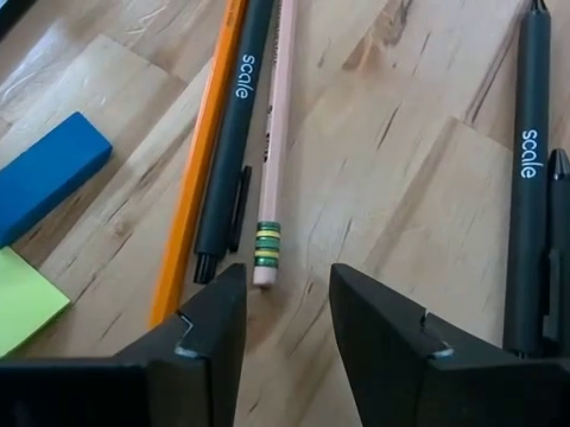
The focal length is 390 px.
If I nudge the orange pencil seen at (x=169, y=285) closer to the small blue block seen at (x=24, y=191), which way does it travel in the photo, left or right?
(1) left
(2) right
-> (1)
To shift the view from the dark pen seen at (x=564, y=319) toward the orange pencil seen at (x=169, y=285), should the camera pan right or left?
(1) right
(2) left
-> (2)
To line the small blue block seen at (x=24, y=191) up horizontally with the pale pencil seen at (x=270, y=227) in the image, which way should it slide, right or left?
(1) left
(2) right
-> (2)
Camera's-eye view: which sideways move, right or left, would carry the gripper clear of the black pen seen at (x=525, y=273)?
(1) right
(2) left
-> (2)
After rotating this photo by 360 degrees, is the pale pencil seen at (x=270, y=227) to the left or right of the dark pen seen at (x=564, y=319)?
(1) right
(2) left
-> (2)
